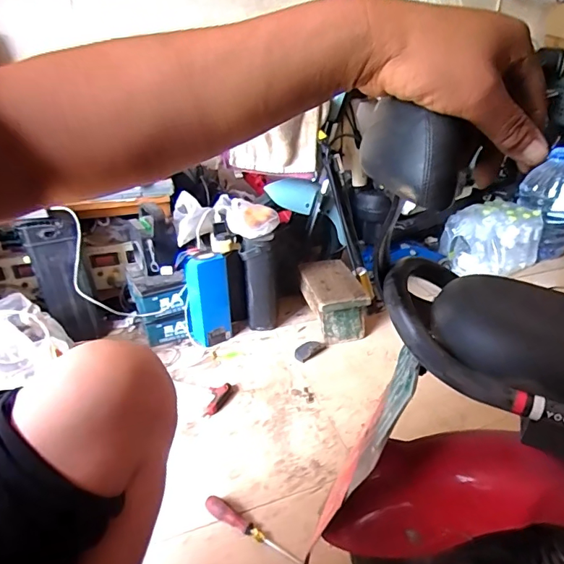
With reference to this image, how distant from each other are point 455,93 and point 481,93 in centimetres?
1.5

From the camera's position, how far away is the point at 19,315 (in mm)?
1071

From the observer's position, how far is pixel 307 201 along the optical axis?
154.1cm

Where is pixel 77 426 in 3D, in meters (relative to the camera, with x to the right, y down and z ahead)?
(-0.182, 0.132, 0.440)

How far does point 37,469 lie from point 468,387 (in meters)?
0.375

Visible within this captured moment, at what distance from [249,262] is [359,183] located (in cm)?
55.5

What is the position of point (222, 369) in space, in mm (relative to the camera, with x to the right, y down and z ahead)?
(-160, 246, 1311)

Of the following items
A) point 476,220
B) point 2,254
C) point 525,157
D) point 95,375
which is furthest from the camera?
point 476,220

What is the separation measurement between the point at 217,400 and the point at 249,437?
6.04 inches

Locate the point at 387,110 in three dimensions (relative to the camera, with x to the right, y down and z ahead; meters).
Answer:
(0.076, -0.122, 0.331)

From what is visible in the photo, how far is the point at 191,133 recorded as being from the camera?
1.058ft

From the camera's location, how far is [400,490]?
1.639 feet

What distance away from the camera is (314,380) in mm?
1247

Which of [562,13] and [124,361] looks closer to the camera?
[124,361]

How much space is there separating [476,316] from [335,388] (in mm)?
874

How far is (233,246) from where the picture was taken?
55.47 inches

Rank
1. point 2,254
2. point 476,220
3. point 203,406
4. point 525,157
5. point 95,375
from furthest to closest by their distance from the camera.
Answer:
point 476,220, point 2,254, point 203,406, point 95,375, point 525,157

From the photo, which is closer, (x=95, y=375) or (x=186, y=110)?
(x=186, y=110)

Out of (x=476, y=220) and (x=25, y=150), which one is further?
(x=476, y=220)

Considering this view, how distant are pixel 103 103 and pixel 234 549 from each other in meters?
0.794

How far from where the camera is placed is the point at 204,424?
111.5 cm

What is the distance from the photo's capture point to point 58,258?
134.6 centimetres

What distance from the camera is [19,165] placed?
314mm
